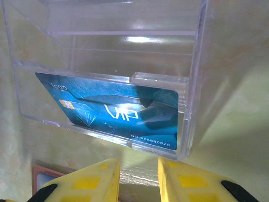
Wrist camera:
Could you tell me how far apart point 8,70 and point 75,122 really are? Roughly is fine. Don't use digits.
one hundred sixteen millimetres
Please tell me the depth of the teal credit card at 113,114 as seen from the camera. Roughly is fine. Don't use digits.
ninety-eight millimetres
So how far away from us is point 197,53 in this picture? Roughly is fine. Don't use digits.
one hundred five millimetres
